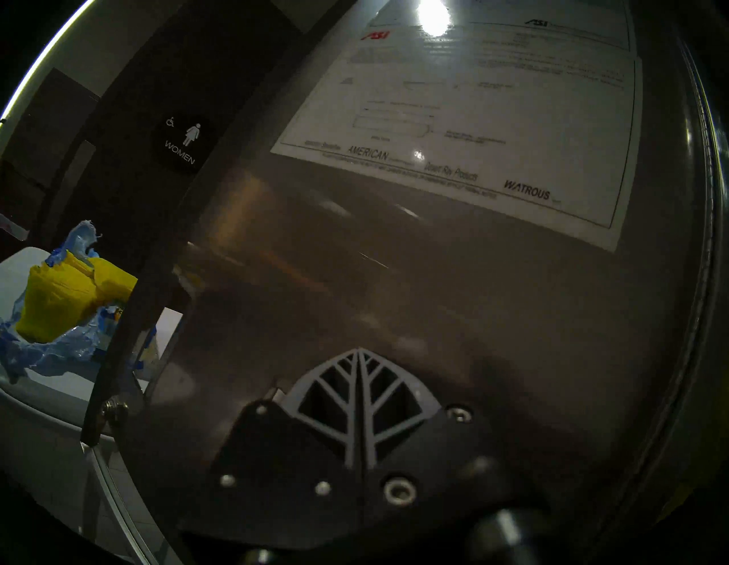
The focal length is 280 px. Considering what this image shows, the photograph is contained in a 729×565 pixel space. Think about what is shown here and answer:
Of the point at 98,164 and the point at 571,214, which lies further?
the point at 98,164

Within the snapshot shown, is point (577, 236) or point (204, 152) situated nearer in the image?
point (577, 236)

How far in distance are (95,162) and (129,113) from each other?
267mm

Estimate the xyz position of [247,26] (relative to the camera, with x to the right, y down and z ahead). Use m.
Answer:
(-0.572, -1.291, 1.166)

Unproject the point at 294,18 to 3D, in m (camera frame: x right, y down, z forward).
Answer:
(-0.347, -1.401, 1.254)

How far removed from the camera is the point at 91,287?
0.326 m

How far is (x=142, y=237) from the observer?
1.215 m

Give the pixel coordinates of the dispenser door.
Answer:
(453, 295)

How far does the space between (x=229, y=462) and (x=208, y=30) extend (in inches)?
69.53

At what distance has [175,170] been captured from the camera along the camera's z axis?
1214 millimetres

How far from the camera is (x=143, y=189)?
1156mm

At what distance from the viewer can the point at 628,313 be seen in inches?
3.40

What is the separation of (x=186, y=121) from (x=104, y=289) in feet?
4.013

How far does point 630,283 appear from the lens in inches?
3.51

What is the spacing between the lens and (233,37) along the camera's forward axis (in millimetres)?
1156

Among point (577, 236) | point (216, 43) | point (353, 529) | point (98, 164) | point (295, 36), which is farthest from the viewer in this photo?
point (295, 36)

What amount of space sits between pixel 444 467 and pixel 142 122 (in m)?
1.612

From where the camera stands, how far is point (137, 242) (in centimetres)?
120.8
